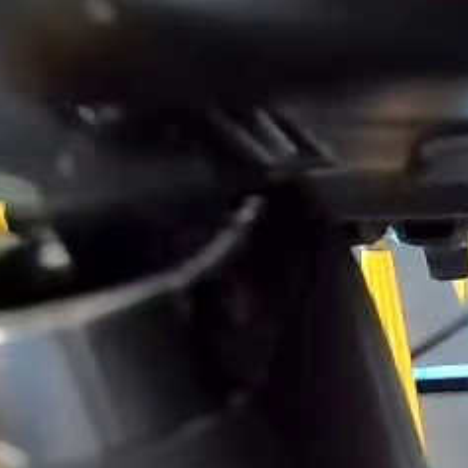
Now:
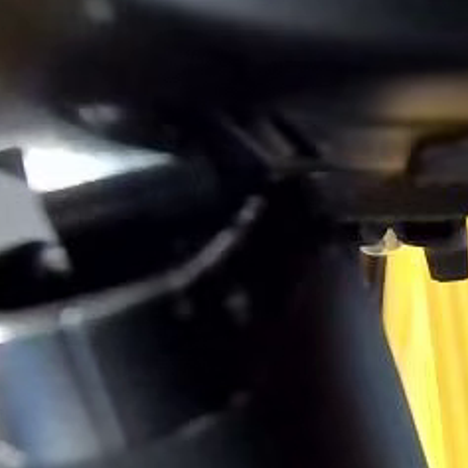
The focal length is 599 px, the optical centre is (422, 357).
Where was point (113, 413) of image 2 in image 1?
on the gripper
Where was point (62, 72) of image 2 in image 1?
on the gripper
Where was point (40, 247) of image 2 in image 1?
on the gripper
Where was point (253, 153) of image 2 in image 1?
on the gripper
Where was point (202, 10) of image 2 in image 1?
on the gripper
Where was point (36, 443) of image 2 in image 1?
on the gripper
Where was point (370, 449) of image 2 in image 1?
on the gripper
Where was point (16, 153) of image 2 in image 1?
on the gripper
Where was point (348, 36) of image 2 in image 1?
on the gripper
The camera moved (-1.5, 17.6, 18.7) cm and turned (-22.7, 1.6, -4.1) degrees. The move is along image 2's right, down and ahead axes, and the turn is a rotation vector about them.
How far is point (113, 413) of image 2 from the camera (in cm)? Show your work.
In image 1: it moves with the camera, so can't triangulate
Estimated depth ≈ 5.3 cm
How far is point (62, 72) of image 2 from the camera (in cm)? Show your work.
In image 1: it moves with the camera, so can't triangulate
Estimated depth ≈ 5.1 cm
